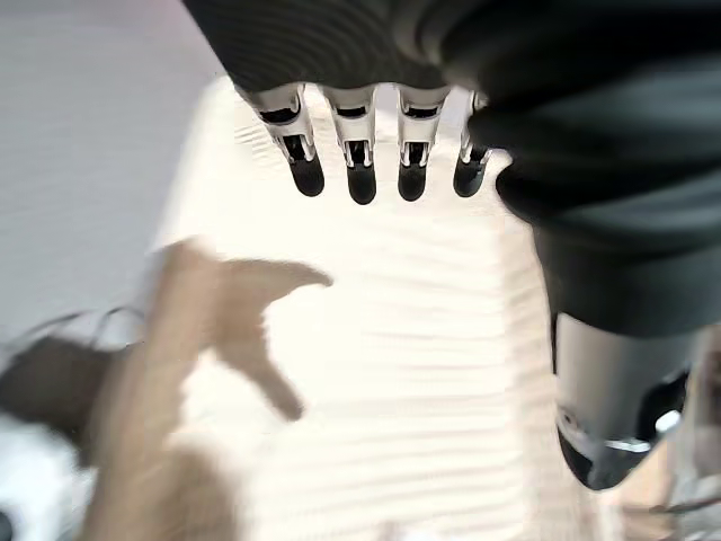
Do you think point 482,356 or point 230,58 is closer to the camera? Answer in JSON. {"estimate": "point 230,58"}
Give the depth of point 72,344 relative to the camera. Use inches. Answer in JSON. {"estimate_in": 8.9}
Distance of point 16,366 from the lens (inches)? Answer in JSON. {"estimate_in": 8.3}
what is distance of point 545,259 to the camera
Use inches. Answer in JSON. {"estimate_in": 2.8}
